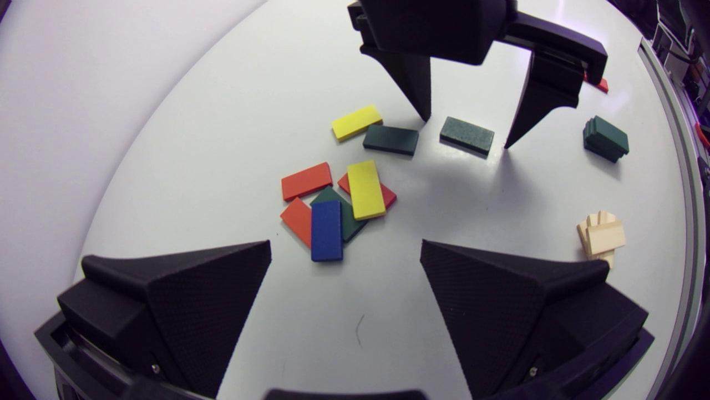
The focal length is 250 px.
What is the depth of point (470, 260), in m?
0.068
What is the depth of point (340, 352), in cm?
13.5
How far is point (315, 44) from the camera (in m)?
0.315
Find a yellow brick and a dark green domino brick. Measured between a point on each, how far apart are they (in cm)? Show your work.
Yellow brick: at (351, 125), depth ~ 21.3 cm
Dark green domino brick: at (390, 139), depth ~ 19.4 cm
Difference across the image ~ 3.4 cm
Depth difference = 21.3 - 19.4 = 1.9 cm
Distance = sqrt(difference across the image**2 + depth difference**2) = sqrt(3.4**2 + 1.9**2) = 3.9 cm
